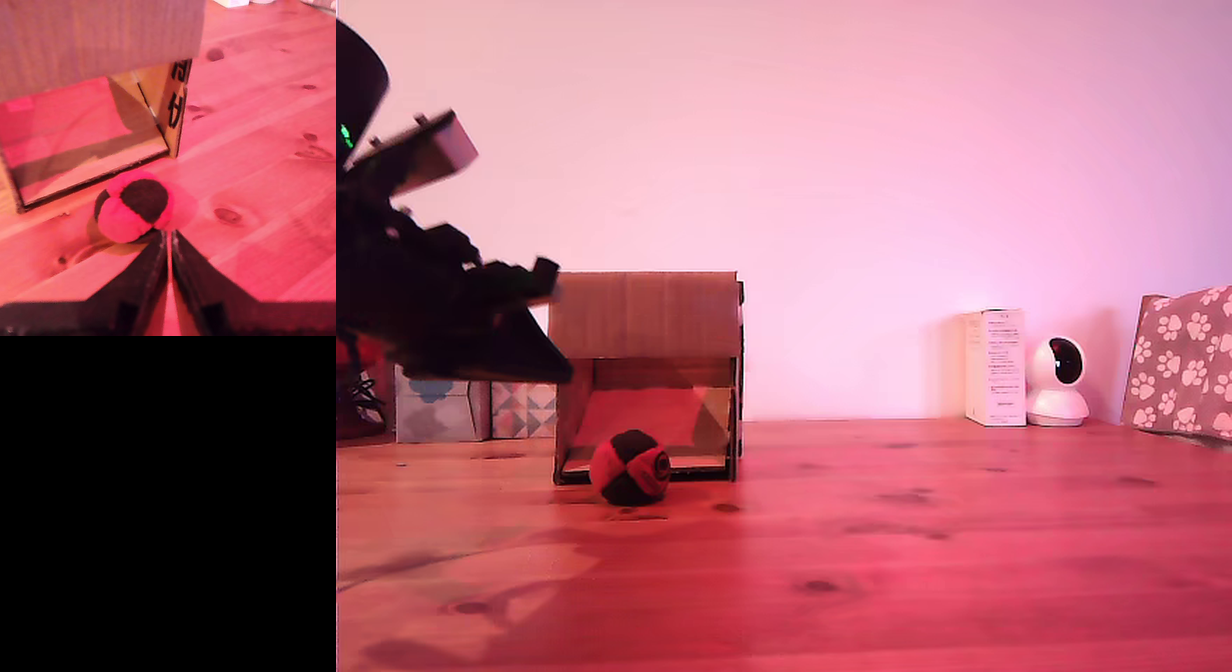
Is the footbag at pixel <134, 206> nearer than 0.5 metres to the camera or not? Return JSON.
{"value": true}
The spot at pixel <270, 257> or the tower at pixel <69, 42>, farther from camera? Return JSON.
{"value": "spot at pixel <270, 257>"}
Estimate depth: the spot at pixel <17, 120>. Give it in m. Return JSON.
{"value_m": 0.258}
